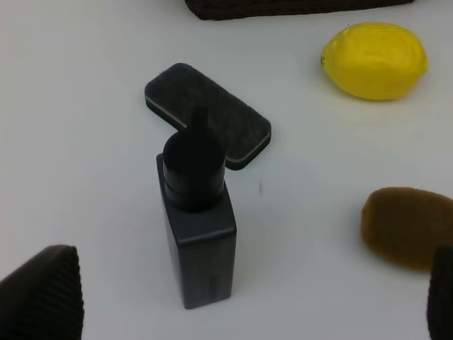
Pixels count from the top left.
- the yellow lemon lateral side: Right
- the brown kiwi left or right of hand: Right
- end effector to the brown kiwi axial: 0.221 m
